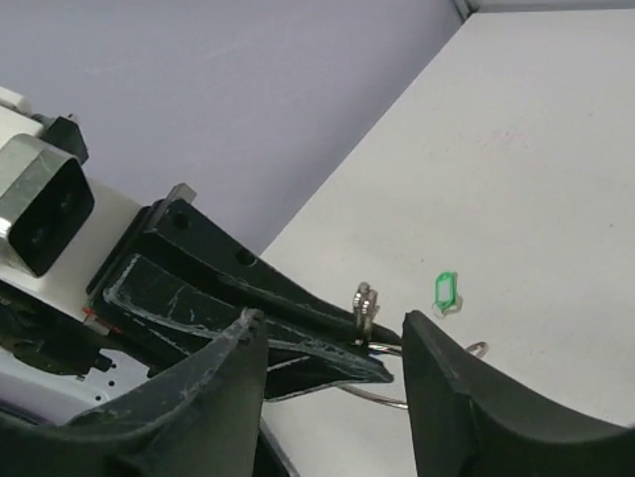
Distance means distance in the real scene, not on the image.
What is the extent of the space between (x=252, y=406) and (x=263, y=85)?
2.480ft

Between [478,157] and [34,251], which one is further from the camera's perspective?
[478,157]

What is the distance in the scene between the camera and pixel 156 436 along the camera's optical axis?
0.060 m

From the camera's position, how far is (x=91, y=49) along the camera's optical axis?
0.694 metres

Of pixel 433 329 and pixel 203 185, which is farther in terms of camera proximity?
pixel 203 185

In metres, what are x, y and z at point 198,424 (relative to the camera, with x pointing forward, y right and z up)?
(0.076, -0.018, -0.028)

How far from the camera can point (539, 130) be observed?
624mm

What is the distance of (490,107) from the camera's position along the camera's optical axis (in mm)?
707

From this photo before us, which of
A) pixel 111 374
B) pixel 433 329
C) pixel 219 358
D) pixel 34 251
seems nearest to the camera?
pixel 219 358

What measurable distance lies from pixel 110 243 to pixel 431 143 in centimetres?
59.5

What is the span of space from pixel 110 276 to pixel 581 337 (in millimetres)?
397

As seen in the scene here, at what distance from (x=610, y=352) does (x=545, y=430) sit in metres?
0.419

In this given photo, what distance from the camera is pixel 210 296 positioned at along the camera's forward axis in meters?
0.228

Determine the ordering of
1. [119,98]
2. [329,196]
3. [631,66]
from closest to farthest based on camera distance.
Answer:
[631,66] → [119,98] → [329,196]

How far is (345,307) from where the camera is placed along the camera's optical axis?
0.650 m

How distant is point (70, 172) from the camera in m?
0.201

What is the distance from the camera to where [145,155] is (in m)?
0.770

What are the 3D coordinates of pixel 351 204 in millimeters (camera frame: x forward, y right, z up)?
(774, 52, 51)

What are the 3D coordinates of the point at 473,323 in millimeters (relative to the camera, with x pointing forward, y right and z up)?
(517, 160, -87)

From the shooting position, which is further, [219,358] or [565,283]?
[565,283]

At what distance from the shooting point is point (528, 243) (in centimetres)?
53.3

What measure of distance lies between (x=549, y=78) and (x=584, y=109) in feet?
0.293

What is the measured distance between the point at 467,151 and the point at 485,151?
0.028 m
